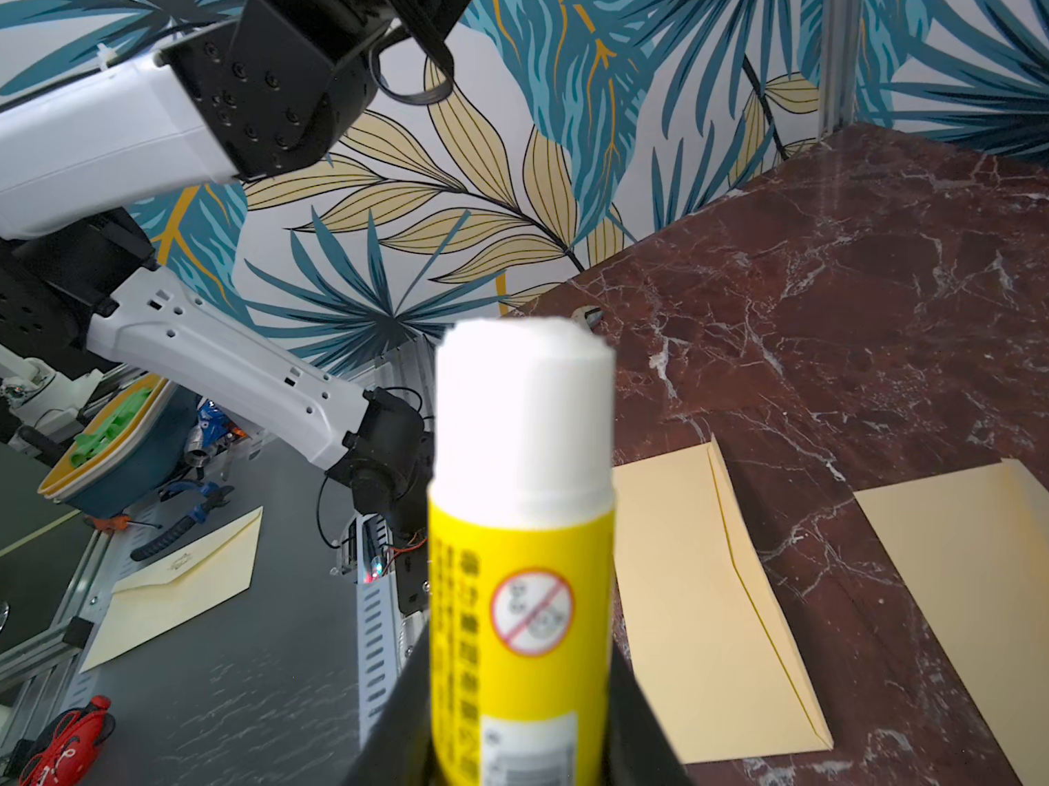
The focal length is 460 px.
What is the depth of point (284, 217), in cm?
61.2
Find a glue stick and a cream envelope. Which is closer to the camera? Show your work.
Glue stick: pixel (521, 520), depth: about 4.8 cm
Cream envelope: pixel (718, 663), depth: about 33.0 cm
Compare the depths: 4.8 < 33.0
Answer: glue stick
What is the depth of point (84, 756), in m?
0.451
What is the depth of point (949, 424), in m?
0.374
